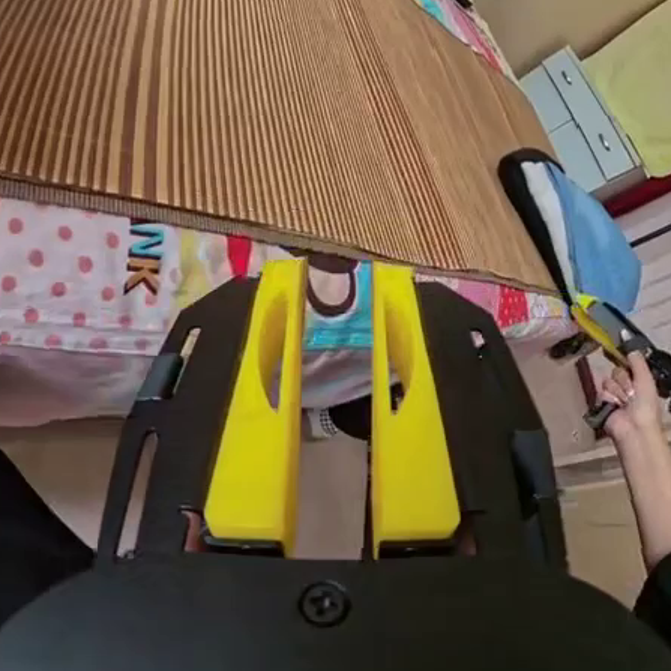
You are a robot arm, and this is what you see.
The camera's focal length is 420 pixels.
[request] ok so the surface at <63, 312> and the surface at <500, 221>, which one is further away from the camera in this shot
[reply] the surface at <500, 221>
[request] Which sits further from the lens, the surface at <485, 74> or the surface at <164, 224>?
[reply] the surface at <485, 74>
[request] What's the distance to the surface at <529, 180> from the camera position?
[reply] around 0.926 m
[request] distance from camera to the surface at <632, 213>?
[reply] around 2.376 m
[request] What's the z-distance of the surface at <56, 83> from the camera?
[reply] around 0.262 m
